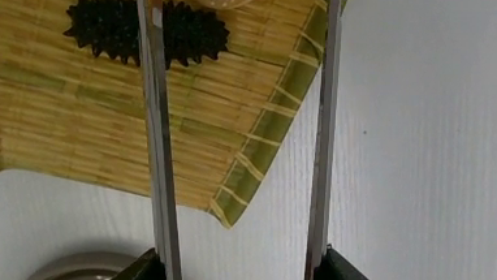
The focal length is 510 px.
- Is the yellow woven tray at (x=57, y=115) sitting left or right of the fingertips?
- Left
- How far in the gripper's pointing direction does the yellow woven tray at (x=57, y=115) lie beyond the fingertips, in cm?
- 10.2 centimetres
